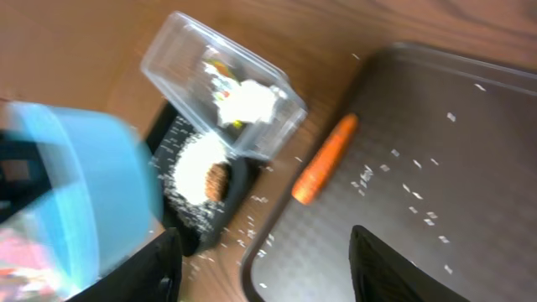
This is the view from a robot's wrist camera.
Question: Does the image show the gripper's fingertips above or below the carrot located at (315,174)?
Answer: In the image, the gripper's fingertips are below the carrot located at (315,174).

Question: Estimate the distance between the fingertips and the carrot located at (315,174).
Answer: The Euclidean distance from the gripper fingertips to the carrot located at (315,174) is 27.0cm.

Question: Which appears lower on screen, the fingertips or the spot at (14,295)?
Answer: In the 2D image, the spot at (14,295) appears lower than the fingertips.

